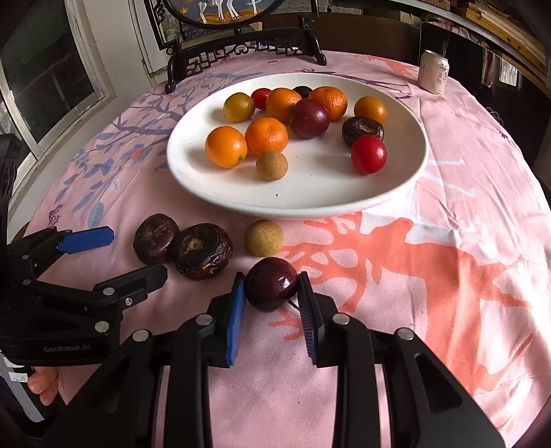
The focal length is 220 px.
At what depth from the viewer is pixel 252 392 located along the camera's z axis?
3.75 inches

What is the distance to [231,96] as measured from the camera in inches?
8.51

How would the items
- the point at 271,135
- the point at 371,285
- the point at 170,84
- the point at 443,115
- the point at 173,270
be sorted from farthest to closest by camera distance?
1. the point at 170,84
2. the point at 443,115
3. the point at 271,135
4. the point at 173,270
5. the point at 371,285

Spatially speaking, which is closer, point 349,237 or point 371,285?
point 371,285

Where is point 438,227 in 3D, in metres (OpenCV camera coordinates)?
(0.129, 0.003, 0.137)

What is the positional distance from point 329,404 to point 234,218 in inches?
5.66

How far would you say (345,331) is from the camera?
0.069 metres

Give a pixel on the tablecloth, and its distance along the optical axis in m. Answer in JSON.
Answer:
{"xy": [452, 191], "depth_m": 0.154}

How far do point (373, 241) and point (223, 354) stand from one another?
121 millimetres

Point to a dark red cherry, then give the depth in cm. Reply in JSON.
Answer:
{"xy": [271, 283], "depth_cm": 10.9}

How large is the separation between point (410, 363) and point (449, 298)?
9.2cm

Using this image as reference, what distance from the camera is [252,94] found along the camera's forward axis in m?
0.230

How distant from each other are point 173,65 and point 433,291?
0.634m

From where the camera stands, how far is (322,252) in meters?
0.143

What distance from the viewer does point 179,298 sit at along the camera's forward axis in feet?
0.436

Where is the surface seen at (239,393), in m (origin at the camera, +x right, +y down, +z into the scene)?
(-0.020, 0.097, 0.095)

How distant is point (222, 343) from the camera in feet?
0.224

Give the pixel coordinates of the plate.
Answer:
[311,202]

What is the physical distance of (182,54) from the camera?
0.386m

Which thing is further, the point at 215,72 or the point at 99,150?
the point at 215,72
